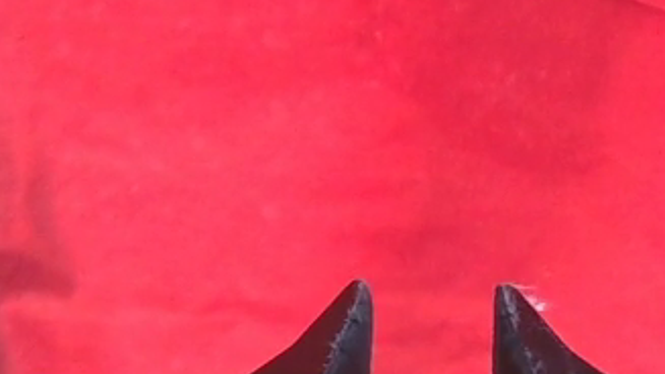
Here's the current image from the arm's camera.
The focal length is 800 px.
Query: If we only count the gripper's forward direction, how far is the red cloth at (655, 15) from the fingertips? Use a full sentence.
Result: In the gripper's forward direction, the gap from the tips to the red cloth at (655, 15) measures 121 millimetres.
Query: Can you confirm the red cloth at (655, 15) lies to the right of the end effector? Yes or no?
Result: yes
